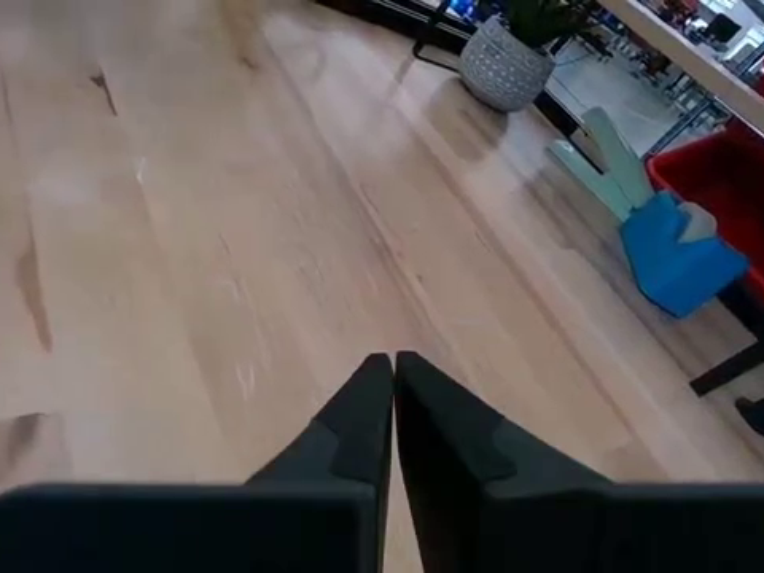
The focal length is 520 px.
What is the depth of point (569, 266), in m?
0.386
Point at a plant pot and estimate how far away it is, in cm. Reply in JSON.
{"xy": [505, 70], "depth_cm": 52.2}
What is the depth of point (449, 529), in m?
0.071
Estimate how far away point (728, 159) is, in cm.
144.4
